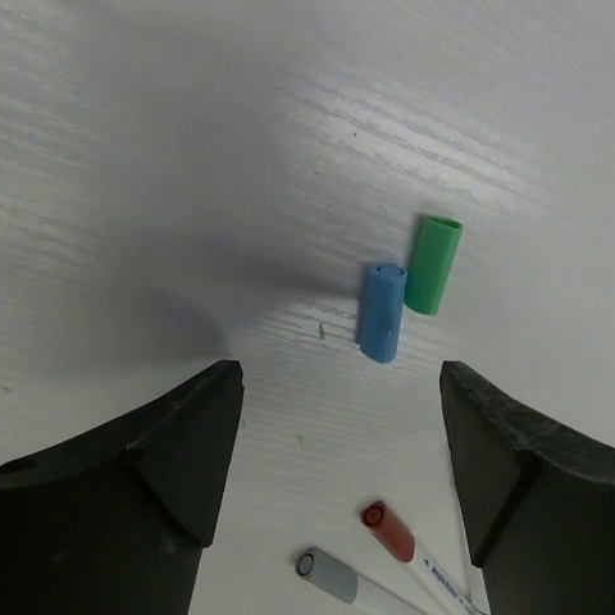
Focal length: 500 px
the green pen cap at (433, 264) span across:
1.2 cm.
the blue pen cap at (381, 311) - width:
1.3 cm.
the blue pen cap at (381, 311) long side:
3.2 cm.
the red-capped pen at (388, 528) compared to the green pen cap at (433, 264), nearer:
The green pen cap.
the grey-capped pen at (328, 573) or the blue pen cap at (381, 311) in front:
The blue pen cap.
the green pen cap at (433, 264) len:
3.1 cm.
